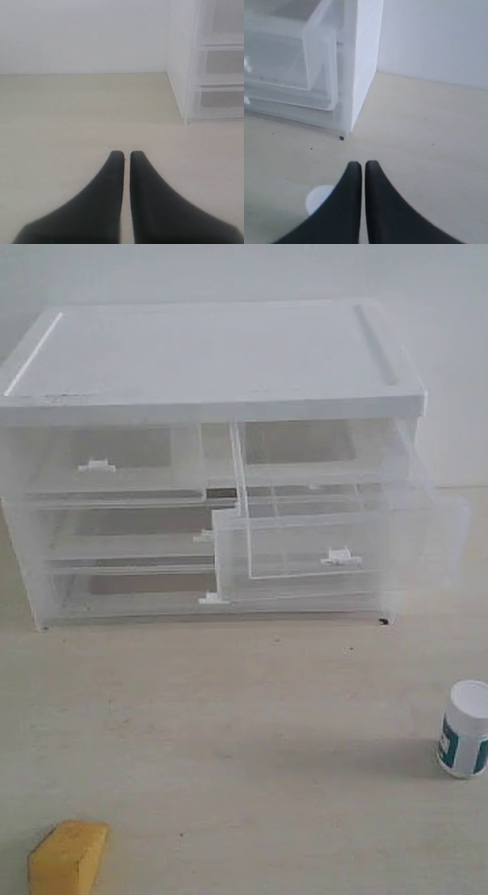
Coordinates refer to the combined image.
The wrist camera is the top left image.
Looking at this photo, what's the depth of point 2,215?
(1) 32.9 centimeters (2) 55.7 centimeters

(1)

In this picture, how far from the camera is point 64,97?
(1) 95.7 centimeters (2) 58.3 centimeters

(2)

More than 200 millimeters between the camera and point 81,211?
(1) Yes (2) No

(2)

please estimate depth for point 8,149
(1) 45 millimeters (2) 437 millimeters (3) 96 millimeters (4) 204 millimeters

(2)

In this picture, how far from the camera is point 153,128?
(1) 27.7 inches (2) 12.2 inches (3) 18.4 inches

(3)

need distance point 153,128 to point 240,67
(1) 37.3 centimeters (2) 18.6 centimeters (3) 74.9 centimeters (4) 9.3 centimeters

(2)

